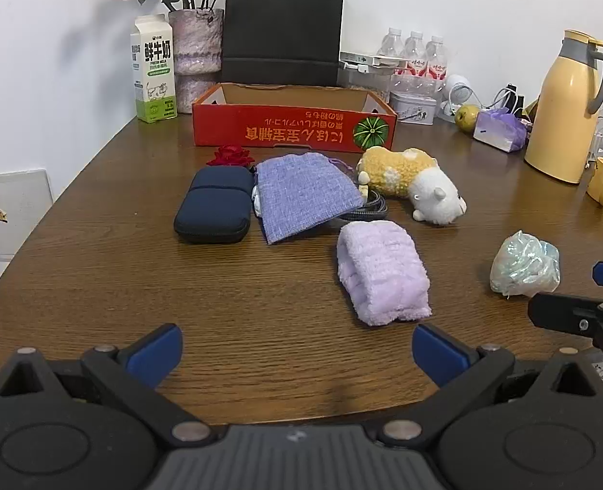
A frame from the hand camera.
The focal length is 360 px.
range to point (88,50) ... 0.702 meters
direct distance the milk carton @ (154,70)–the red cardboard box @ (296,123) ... 0.351 meters
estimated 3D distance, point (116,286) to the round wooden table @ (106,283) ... 0.010 meters
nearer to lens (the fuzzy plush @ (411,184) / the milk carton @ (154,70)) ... The fuzzy plush
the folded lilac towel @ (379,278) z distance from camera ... 0.251 meters
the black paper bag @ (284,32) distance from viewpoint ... 0.672 meters
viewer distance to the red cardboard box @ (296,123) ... 0.539 meters
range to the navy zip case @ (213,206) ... 0.341 meters
